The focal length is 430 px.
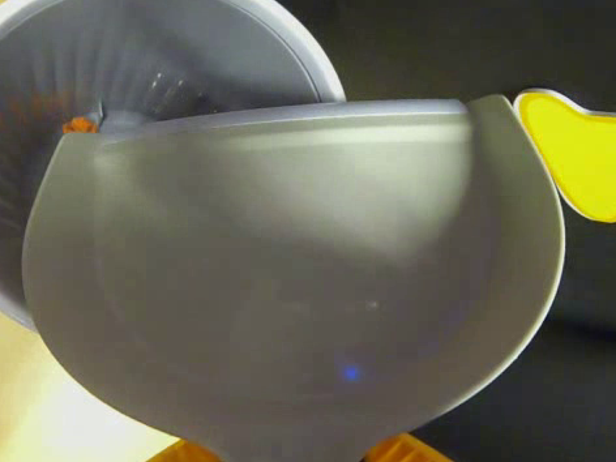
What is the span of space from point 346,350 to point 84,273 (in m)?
0.118

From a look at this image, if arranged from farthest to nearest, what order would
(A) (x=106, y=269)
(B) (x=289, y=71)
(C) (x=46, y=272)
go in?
(B) (x=289, y=71)
(A) (x=106, y=269)
(C) (x=46, y=272)

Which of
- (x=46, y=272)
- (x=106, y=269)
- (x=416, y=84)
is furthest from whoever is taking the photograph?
(x=416, y=84)

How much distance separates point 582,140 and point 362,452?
27.7cm

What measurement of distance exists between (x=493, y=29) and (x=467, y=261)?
0.603 feet

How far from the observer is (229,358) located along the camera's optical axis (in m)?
0.162

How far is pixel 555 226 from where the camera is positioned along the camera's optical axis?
13.9 centimetres

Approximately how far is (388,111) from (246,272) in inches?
4.06

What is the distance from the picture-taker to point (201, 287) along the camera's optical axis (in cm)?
17.7

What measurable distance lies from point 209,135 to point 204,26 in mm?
127

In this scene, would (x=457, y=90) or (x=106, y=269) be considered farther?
(x=457, y=90)

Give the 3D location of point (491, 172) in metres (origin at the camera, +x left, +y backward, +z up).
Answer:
(-0.082, -0.172, 0.029)

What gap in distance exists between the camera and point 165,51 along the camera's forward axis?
0.270 metres

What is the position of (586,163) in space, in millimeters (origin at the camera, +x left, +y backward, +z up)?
(-214, -267, 59)

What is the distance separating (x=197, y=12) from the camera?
232 millimetres

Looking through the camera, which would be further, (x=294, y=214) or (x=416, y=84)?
(x=416, y=84)

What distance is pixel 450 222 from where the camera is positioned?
0.575ft

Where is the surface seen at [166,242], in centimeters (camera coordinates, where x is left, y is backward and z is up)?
(6.4, -18.2, -0.6)

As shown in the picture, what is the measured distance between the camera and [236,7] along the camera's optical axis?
0.746 feet

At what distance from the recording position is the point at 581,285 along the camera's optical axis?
0.421 meters

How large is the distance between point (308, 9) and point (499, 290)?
1.006 ft

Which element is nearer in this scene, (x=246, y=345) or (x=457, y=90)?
(x=246, y=345)

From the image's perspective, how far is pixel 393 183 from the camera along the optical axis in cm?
17.9
